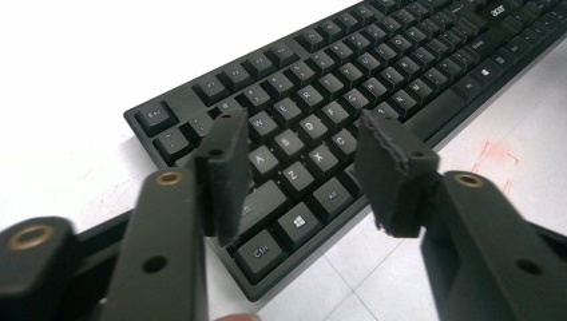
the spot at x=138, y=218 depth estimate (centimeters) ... 6
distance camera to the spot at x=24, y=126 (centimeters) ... 17
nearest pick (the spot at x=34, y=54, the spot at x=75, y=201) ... spot at x=75, y=201
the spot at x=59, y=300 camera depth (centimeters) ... 6
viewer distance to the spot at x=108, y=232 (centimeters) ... 7
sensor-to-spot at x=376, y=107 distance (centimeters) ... 19
